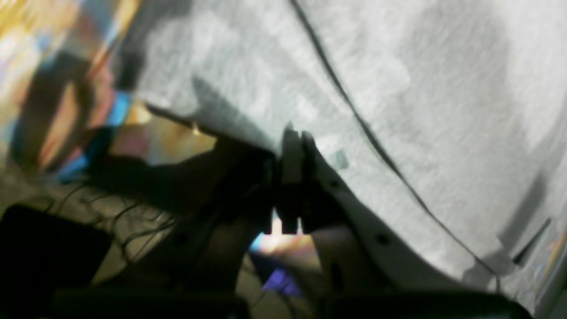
### So is the spot at pixel (x=196, y=13) further from the camera than 20 cm, would you say?
Nope

### So is the spot at pixel (x=503, y=27) further from the camera than 30 cm, would you say?
Nope

### So is the spot at pixel (x=217, y=20) further from the camera than 7 cm, would you say?
Yep

